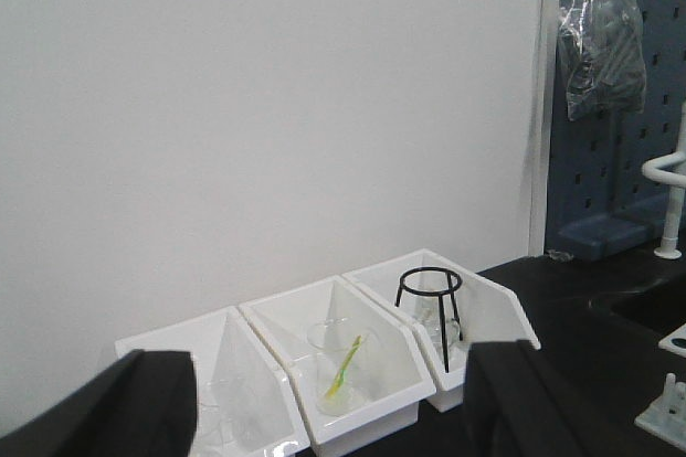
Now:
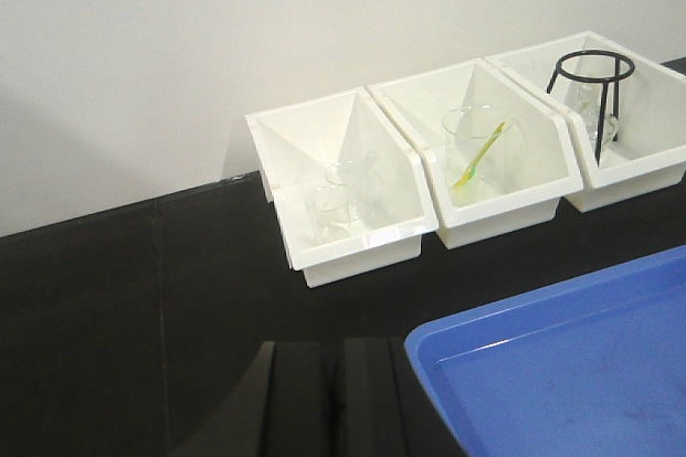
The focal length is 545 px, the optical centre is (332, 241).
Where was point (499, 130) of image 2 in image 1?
[357, 342]
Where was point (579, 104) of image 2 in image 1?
[424, 312]
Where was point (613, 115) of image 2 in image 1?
[454, 319]
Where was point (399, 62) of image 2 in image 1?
[267, 281]
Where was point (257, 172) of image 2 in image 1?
hidden
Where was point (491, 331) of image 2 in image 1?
out of view
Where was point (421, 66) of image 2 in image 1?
[288, 283]
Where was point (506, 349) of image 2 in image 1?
out of view
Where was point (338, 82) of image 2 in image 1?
[210, 301]
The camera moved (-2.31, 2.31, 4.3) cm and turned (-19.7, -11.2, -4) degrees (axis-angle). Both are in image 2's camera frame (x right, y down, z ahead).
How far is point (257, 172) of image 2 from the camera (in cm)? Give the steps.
Same point in image 1: hidden, so can't triangulate
Depth ≈ 77.9 cm
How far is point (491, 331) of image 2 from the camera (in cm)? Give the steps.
Same point in image 1: out of view, so can't triangulate
Depth ≈ 49.0 cm
